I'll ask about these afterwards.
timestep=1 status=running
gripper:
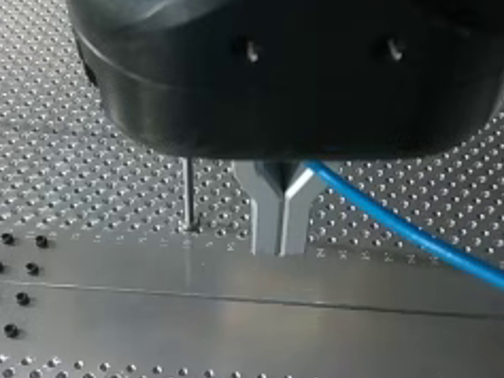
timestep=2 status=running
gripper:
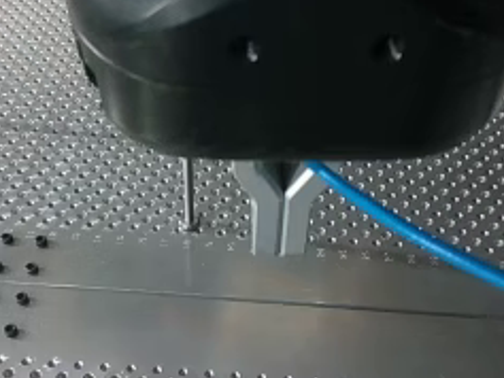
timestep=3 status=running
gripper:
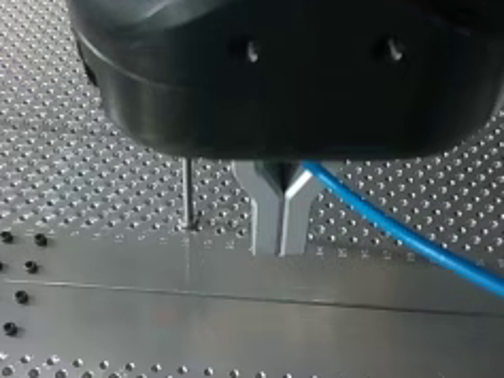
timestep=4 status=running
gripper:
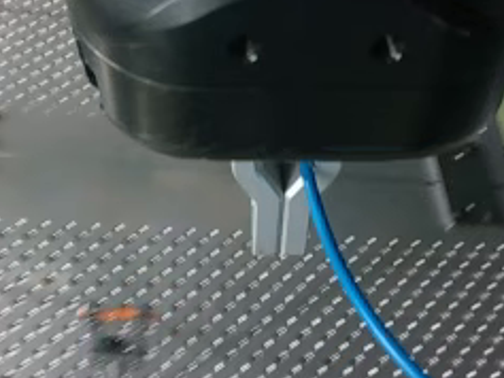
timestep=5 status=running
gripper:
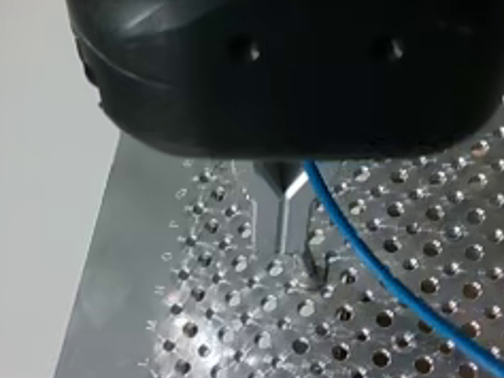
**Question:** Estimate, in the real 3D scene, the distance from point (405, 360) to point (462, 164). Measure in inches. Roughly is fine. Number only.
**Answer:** 4

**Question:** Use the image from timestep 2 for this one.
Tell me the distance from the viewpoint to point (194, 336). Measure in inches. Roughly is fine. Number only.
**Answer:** 20

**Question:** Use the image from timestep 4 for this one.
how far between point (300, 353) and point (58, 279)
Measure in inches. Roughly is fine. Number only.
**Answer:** 8

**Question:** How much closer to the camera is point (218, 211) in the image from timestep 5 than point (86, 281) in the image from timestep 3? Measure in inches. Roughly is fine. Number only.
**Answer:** 7

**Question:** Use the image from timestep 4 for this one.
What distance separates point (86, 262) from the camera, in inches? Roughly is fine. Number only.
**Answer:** 20

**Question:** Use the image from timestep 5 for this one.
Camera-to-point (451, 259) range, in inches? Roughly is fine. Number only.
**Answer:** 13

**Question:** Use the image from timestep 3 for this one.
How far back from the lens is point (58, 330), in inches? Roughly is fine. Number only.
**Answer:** 20

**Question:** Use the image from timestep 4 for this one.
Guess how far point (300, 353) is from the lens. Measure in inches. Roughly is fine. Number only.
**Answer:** 20

